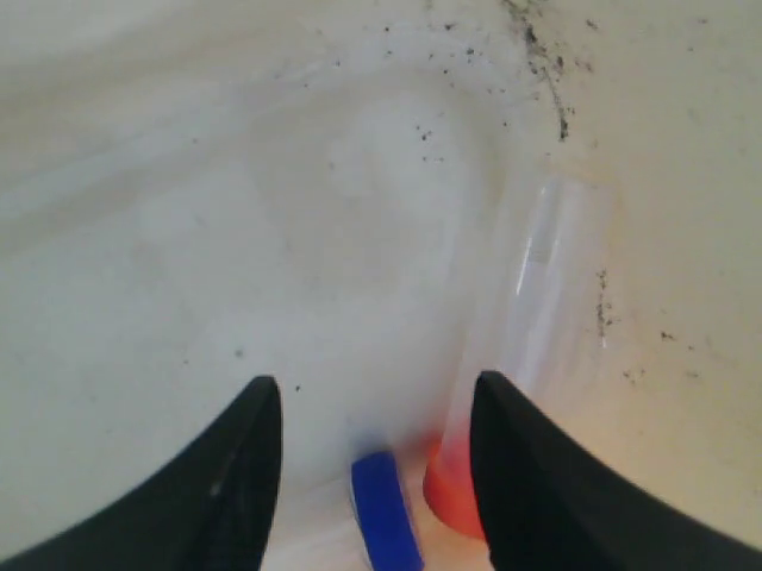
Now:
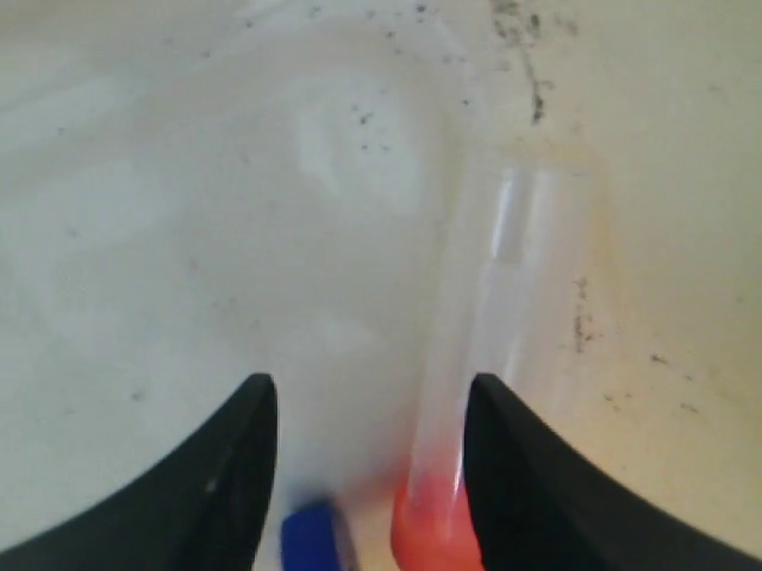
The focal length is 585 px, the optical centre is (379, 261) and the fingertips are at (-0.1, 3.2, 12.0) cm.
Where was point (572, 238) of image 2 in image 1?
[589, 238]
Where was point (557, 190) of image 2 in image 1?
[579, 200]
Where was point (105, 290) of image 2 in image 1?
[218, 265]
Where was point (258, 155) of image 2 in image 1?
[340, 163]
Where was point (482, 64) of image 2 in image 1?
[518, 94]
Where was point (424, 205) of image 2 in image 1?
[471, 206]
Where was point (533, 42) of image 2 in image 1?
[559, 77]
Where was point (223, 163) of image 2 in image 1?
[312, 170]
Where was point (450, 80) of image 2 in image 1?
[493, 106]
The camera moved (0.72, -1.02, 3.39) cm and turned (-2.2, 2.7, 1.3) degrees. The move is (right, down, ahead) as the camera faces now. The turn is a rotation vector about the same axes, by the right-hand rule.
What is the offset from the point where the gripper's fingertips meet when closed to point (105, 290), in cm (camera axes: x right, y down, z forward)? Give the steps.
Same point in image 1: (218, 265)
Lens distortion: small
With the camera's turn undone = (218, 265) rotated by (2.2, -2.7, -1.3) degrees = (188, 246)
Disparity in x = 188 − 105 = 83 px
Pixels from centre = 188 − 379 = -191 px
Depth = (focal length × move right − pixels from centre × move ahead) ÷ disparity = (585 × 0.72 − (-191) × 3.39) ÷ 83 = (421.2 − (-647.49)) ÷ 83 = 1068.69 ÷ 83 = 12.9 cm
Right of the camera = (x − centre x) × depth ÷ focal length = (105 − 379) × 12.9 ÷ 585 = -6.0 cm
Down from the camera = (y − centre y) × depth ÷ focal length = (290 − 261) × 12.9 ÷ 585 = 0.6 cm
Offset = (right, down, depth) − fingertips = (-6.0, 0.6, 12.9) − (-0.1, 3.2, 12.0) = (-5.9, -2.6, 0.9) cm
Between the fingers? no
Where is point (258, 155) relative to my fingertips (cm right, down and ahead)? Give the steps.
Same point in image 1: (340, 163)
Lens distortion: small
With the camera's turn undone = (340, 163) rotated by (2.2, -2.7, -1.3) degrees = (309, 141)
Disparity in x = 309 − 258 = 51 px
Pixels from centre = 309 − 379 = -70 px
Depth = (focal length × move right − pixels from centre × move ahead) ÷ disparity = (585 × 0.72 − (-70) × 3.39) ÷ 51 = (421.2 − (-237.3)) ÷ 51 = 658.5 ÷ 51 = 12.9 cm
Right of the camera = (x − centre x) × depth ÷ focal length = (258 − 379) × 12.9 ÷ 585 = -2.7 cm
Down from the camera = (y − centre y) × depth ÷ focal length = (155 − 261) × 12.9 ÷ 585 = -2.3 cm
Offset = (right, down, depth) − fingertips = (-2.7, -2.3, 12.9) − (-0.1, 3.2, 12.0) = (-2.6, -5.5, 0.9) cm
Between the fingers? no
